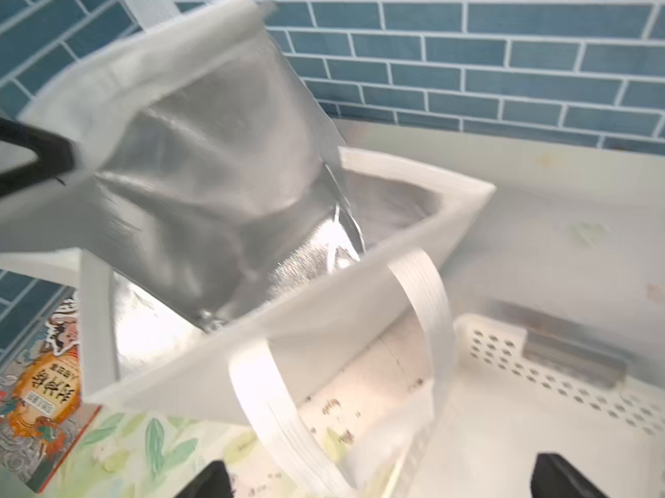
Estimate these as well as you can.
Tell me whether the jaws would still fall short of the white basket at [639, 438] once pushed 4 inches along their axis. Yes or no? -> yes
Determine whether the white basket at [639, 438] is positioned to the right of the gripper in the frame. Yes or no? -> yes
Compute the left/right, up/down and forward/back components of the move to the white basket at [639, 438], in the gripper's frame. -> right: 9.8 inches, down: 7.5 inches, forward: 6.7 inches
